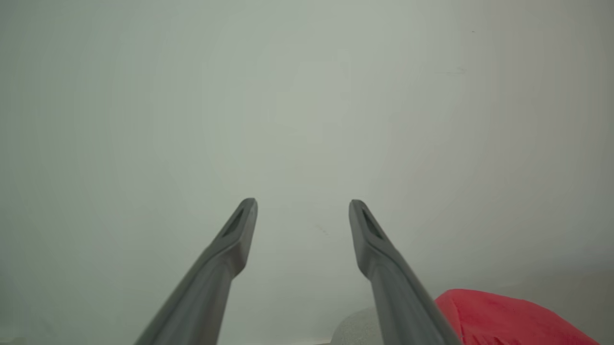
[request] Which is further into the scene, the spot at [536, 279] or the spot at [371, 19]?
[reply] the spot at [536, 279]
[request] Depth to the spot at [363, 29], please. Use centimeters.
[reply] approximately 58.6cm
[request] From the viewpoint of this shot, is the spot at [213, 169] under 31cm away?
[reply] no
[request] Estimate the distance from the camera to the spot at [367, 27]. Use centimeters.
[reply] approximately 58.5cm
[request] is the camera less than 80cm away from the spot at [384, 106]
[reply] yes
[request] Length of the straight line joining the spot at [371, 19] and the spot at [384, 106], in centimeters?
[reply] approximately 21.8cm
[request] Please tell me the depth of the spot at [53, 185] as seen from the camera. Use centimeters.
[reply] approximately 62.9cm
